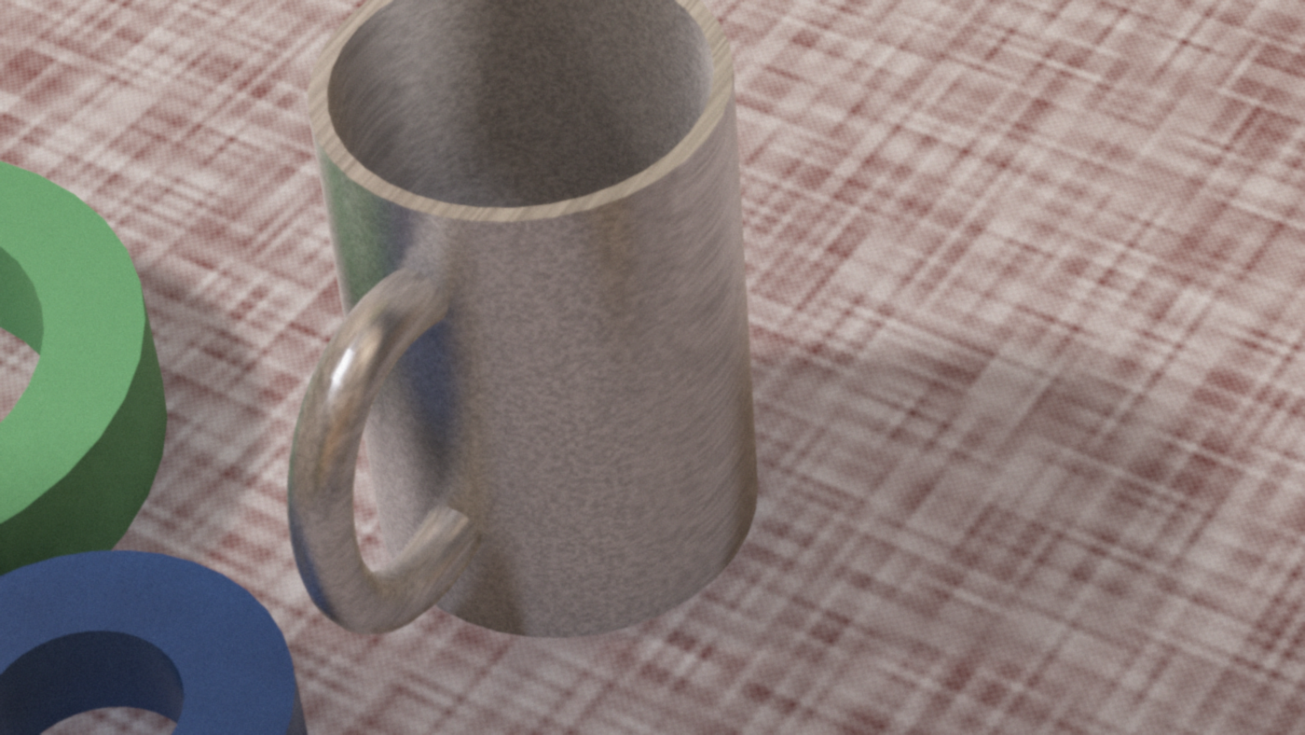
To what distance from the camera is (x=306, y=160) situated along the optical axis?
2.142 feet

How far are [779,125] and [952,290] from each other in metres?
0.06

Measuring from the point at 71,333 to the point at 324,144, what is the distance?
0.310 feet

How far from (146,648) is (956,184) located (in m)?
0.18

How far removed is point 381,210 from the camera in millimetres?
504

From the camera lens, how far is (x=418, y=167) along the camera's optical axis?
561 millimetres

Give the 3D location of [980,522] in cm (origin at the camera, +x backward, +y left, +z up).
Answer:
(-57.4, -5.6, -2.6)

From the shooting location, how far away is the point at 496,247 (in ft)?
1.64

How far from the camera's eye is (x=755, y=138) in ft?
2.13

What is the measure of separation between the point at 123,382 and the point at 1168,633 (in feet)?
0.59

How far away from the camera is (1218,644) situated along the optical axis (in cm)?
55.1

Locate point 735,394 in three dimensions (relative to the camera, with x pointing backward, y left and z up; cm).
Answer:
(-55.0, -1.4, -0.4)

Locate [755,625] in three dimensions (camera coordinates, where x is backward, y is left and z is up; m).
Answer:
(-0.560, -0.017, -0.043)

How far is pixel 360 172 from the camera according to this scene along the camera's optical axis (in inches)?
19.95

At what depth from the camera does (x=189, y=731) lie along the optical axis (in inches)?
20.73

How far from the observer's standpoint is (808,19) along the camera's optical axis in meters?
0.67

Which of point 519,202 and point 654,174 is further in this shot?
point 519,202

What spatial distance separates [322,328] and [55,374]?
58mm

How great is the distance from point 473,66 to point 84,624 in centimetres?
11.0

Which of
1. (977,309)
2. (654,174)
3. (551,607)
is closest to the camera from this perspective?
(654,174)

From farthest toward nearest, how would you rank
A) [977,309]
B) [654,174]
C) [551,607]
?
[977,309] > [551,607] > [654,174]
